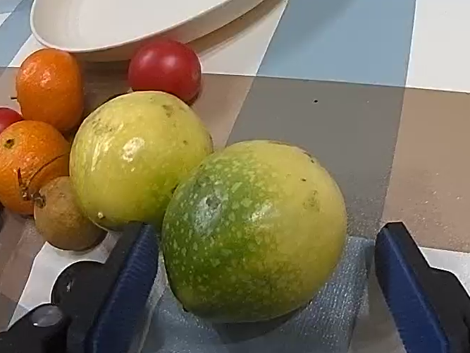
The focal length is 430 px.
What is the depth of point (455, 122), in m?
0.148
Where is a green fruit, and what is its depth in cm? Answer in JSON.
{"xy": [254, 230], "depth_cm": 9.2}
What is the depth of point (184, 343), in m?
0.125
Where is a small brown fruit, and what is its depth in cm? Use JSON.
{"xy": [62, 224], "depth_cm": 13.9}
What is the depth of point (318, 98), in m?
0.172
